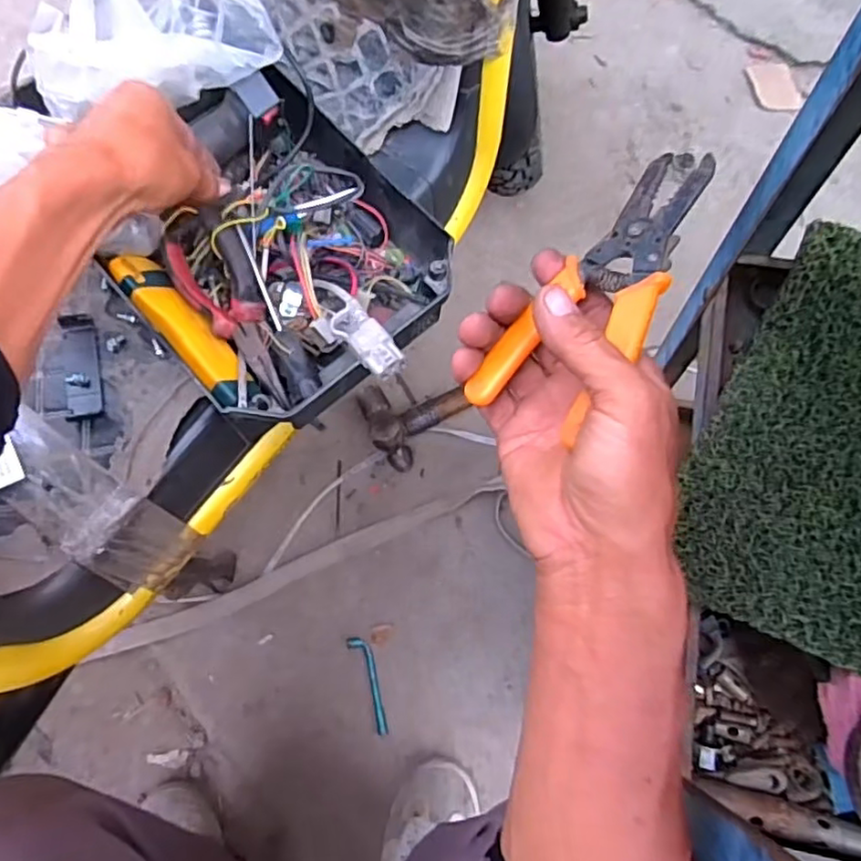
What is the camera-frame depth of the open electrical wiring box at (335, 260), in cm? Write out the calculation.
Opposite edges: (191, 117), (415, 338)
True size across the line of sight ≈ 24.3 cm
Size in pixels = √((415 − 191)² + (338 − 117)²) = 315 px
Focal length ≈ 640 px
Depth = focal length × true size ÷ size in pixels = 640 × 24.3 ÷ 315 = 49.4 cm
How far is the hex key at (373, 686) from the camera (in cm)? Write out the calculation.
Opposite edges: (354, 636), (388, 733)
True size across the line of sight ≈ 12.6 cm
Size in pixels = √((388 − 354)² + (733 − 636)²) = 103 px
Depth = focal length × true size ÷ size in pixels = 640 × 12.6 ÷ 103 = 78.3 cm
